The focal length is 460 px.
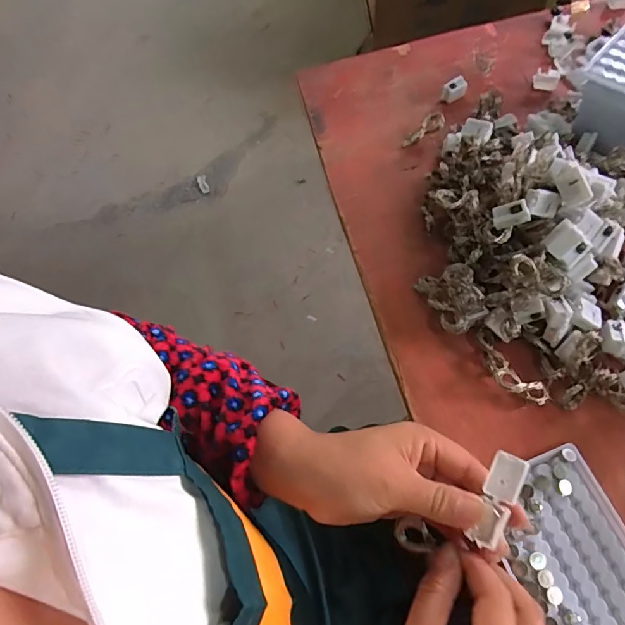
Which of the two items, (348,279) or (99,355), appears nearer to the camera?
(99,355)

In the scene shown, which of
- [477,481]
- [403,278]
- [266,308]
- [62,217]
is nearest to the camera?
[477,481]

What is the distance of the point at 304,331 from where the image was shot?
1028mm

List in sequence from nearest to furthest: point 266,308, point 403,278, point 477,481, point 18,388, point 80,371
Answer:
point 18,388 < point 80,371 < point 477,481 < point 403,278 < point 266,308

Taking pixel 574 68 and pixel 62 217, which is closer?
pixel 574 68

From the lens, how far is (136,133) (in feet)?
4.35

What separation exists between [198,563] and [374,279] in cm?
29.5

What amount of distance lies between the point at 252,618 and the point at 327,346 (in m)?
0.78

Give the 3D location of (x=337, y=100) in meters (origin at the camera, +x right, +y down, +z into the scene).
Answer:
(0.032, -0.256, 0.586)

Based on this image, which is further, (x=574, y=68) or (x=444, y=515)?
(x=574, y=68)

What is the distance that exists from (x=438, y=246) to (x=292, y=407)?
0.23 meters

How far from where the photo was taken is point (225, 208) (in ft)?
3.95

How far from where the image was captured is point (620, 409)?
35.9 cm

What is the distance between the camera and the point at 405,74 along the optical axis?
0.59 m

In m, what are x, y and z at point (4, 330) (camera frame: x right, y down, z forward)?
(-0.145, 0.009, 0.226)

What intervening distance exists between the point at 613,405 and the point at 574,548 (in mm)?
120

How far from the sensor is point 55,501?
0.17m

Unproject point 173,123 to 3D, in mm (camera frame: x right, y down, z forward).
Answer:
(-370, -504, 1313)

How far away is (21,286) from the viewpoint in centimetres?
27.3

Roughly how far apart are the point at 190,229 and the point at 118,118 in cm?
45.5

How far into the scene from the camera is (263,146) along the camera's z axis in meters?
1.30

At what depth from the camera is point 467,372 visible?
0.39 metres

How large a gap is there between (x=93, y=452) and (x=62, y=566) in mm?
59
